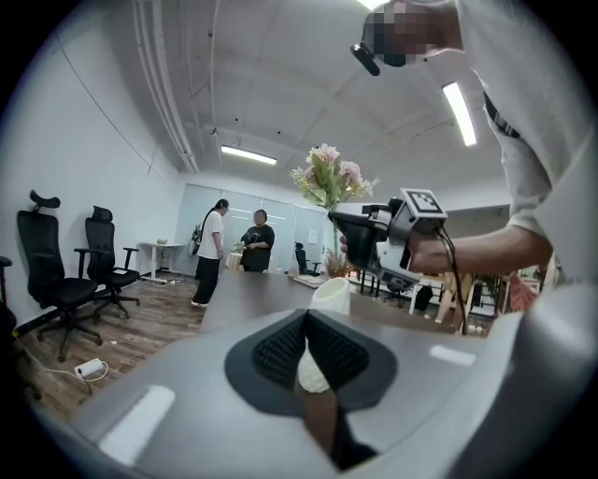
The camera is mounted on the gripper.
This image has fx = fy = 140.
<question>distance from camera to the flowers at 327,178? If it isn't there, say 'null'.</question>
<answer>Roughly 0.26 m</answer>
